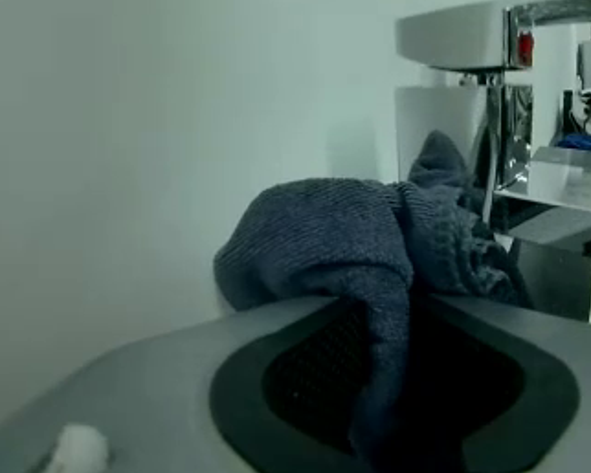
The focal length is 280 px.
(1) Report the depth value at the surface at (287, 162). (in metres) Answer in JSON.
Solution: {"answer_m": 0.118}
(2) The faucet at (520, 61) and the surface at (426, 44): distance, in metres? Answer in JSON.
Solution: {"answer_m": 0.030}
